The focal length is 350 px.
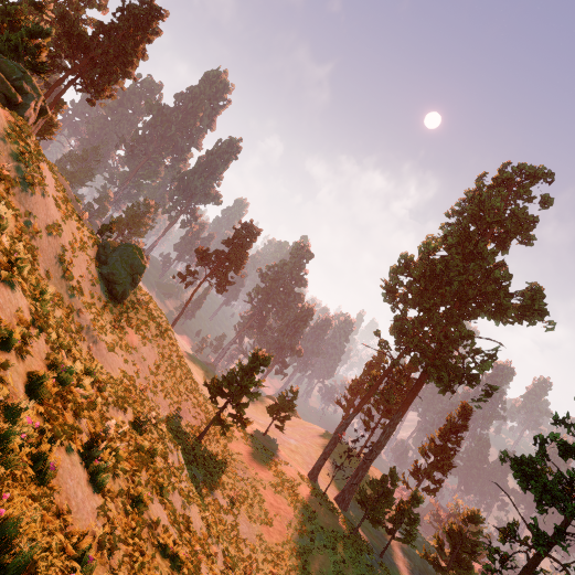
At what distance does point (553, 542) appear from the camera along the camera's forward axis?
1762 cm

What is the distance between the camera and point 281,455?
3671 centimetres

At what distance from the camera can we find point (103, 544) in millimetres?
6168

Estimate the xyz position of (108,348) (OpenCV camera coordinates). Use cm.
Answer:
(-964, 322, 1952)

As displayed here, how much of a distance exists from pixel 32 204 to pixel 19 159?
191 cm

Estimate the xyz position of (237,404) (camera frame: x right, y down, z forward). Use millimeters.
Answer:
(-3870, 9140, 28646)

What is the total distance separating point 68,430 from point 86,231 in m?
20.1

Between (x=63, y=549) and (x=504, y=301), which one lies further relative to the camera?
(x=504, y=301)

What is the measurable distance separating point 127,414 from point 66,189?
18.6 meters

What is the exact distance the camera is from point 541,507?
21583mm

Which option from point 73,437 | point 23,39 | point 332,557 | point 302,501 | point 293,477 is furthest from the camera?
point 293,477

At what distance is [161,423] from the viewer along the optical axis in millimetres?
22445

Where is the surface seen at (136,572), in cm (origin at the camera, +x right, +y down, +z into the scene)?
(-278, 523, 693)

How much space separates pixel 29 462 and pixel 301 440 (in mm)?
47775

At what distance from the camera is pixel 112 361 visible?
19535 millimetres

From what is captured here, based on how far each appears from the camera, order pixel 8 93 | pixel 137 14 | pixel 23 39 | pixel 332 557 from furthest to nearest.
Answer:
pixel 137 14 → pixel 332 557 → pixel 23 39 → pixel 8 93

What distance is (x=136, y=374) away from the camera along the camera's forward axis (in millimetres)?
23119

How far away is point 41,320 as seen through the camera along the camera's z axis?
24.7ft

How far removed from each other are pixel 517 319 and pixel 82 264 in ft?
122

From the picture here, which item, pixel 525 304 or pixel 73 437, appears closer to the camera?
pixel 73 437

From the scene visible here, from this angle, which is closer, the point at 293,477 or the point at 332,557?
the point at 332,557

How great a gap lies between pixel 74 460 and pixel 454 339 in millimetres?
34172

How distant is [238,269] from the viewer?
61.2m
